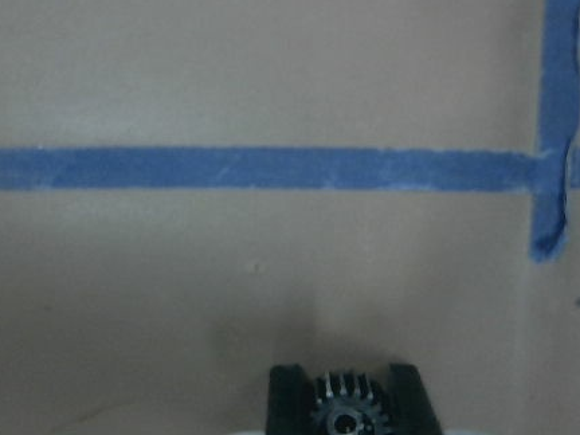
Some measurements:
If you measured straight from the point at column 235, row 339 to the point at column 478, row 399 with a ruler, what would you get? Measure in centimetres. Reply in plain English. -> The distance of the point at column 235, row 339 from the point at column 478, row 399 is about 6.3 centimeters.
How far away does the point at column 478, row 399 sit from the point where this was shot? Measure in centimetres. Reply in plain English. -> The depth of the point at column 478, row 399 is 15.8 centimeters.
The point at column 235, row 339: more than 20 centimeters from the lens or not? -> no
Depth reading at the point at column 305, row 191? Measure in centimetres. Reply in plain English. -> Looking through the camera, the point at column 305, row 191 is about 14.8 centimeters away.
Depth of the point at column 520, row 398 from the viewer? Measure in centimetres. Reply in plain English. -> The camera sees the point at column 520, row 398 at a depth of 15.8 centimeters.
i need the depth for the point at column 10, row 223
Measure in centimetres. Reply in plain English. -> The camera sees the point at column 10, row 223 at a depth of 15.0 centimeters.
